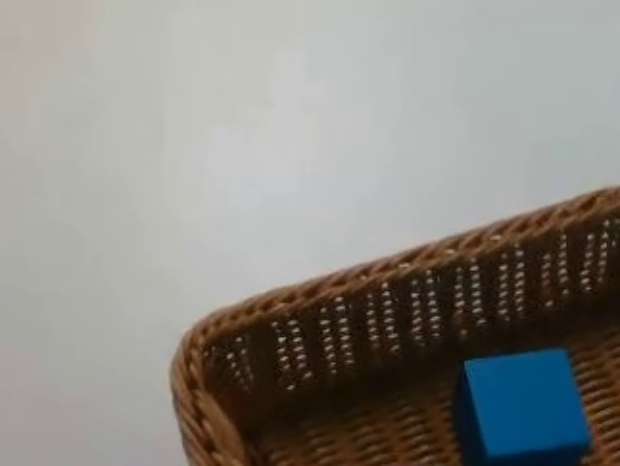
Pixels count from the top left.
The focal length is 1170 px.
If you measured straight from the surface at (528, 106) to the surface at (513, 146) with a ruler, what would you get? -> From the surface at (528, 106) to the surface at (513, 146) it is 0.033 m.
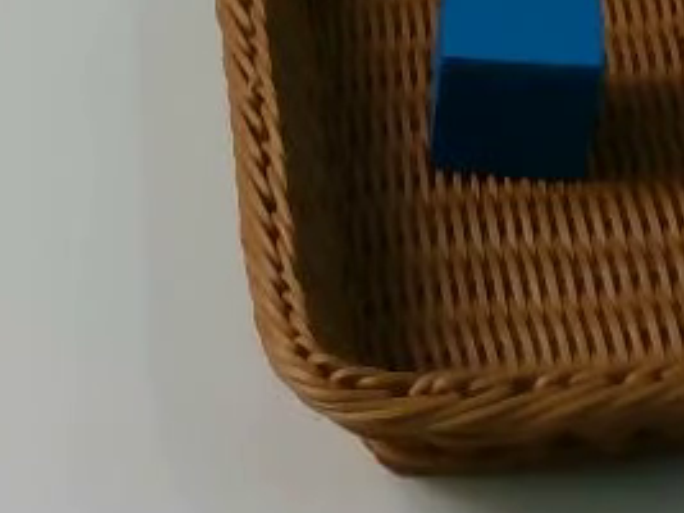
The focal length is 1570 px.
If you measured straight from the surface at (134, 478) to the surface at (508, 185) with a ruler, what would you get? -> From the surface at (134, 478) to the surface at (508, 185) it is 0.157 m.
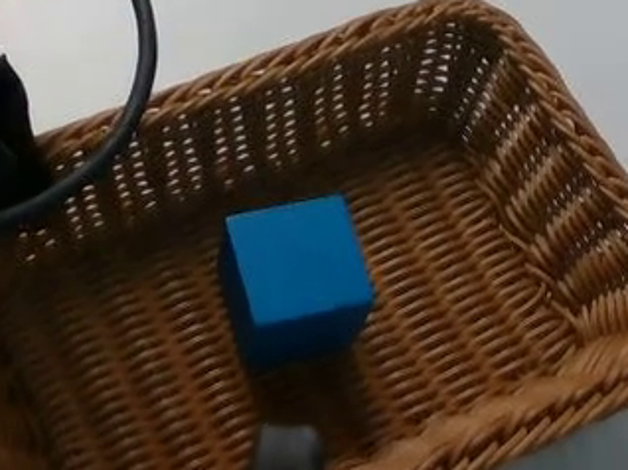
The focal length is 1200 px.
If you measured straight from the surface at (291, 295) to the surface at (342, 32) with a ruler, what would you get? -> From the surface at (291, 295) to the surface at (342, 32) it is 0.131 m.
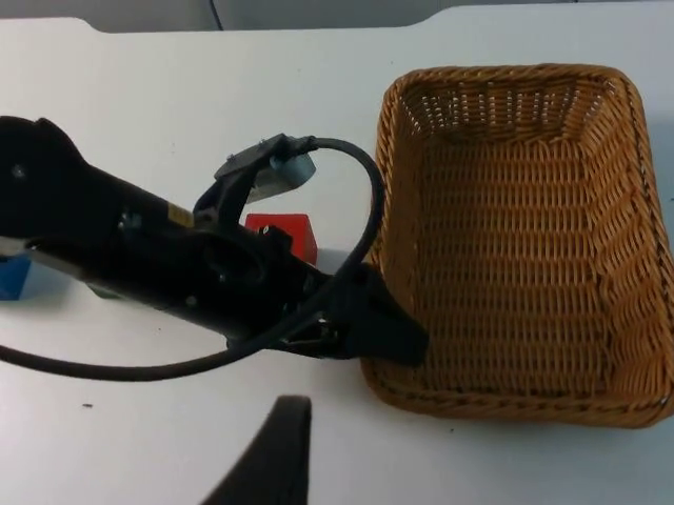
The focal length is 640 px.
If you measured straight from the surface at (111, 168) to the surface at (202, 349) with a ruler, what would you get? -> From the surface at (111, 168) to the surface at (202, 349) it is 0.225 m.
